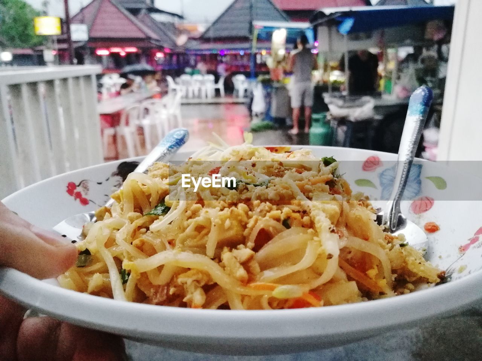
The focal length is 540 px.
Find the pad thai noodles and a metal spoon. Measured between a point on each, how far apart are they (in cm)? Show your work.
Pad thai noodles: at (246, 237), depth: about 26.4 cm
Metal spoon: at (404, 170), depth: about 31.1 cm
Offset in the image plane: about 9.7 cm
Depth offset = 31.1 - 26.4 = 4.7 cm
Total distance = sqrt(offset in the image plane^2 + depth offset^2) = sqrt(9.7^2 + 4.7^2) = 10.8 cm
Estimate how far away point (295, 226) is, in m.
0.263
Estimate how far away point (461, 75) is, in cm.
38.8
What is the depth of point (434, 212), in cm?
30.3
